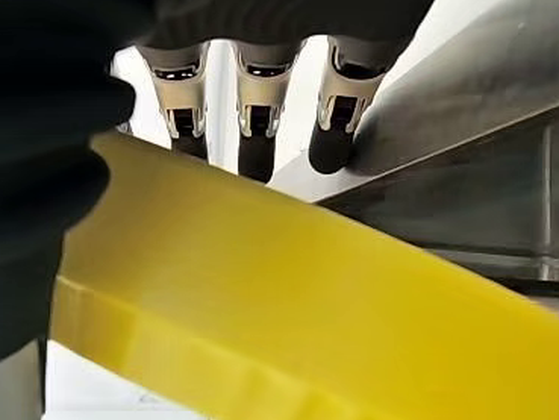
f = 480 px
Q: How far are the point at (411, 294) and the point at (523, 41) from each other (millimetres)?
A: 62mm
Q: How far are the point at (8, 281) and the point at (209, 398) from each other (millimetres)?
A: 57mm
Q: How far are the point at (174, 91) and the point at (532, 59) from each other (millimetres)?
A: 89mm
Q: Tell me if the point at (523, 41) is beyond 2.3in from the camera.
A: Yep
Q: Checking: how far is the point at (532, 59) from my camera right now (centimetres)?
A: 11.3cm
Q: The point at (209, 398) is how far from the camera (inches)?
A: 3.9in
